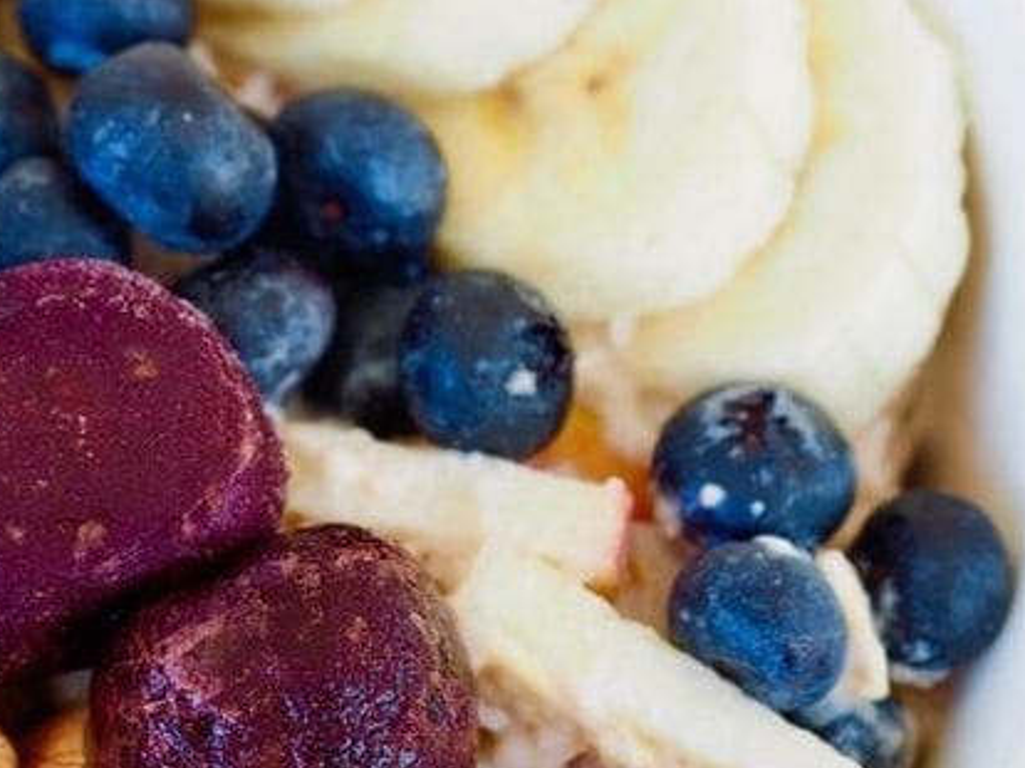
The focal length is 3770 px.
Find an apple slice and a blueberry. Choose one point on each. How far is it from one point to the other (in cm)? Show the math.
Apple slice: at (649, 704), depth ≈ 27.1 cm
Blueberry: at (172, 152), depth ≈ 27.7 cm
Difference in the image plane ≈ 5.3 cm
Depth difference = 27.7 - 27.1 = 0.6 cm
Total distance = sqrt(difference in the image plane^2 + depth difference^2) = sqrt(5.3^2 + 0.6^2) = 5.3 cm
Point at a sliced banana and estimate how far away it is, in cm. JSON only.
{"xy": [843, 214], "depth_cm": 28.7}
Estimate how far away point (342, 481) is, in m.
0.280
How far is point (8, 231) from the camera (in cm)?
28.3
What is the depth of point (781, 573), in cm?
27.0
